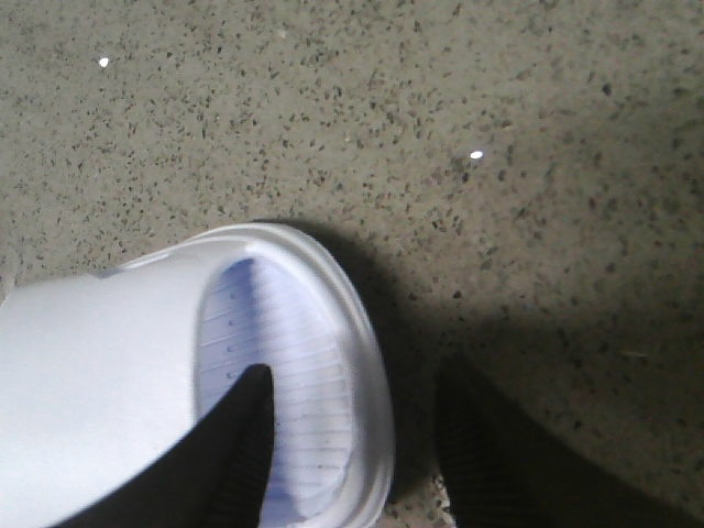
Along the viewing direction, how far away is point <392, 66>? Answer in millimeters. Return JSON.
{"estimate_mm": 179}
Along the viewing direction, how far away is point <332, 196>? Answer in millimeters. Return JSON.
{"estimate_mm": 184}
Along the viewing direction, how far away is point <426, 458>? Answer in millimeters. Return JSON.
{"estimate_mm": 154}
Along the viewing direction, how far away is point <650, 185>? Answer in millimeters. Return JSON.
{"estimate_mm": 133}
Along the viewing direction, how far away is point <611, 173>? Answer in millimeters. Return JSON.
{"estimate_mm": 138}
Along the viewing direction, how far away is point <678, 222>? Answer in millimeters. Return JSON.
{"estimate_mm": 129}
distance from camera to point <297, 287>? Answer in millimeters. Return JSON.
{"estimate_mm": 155}
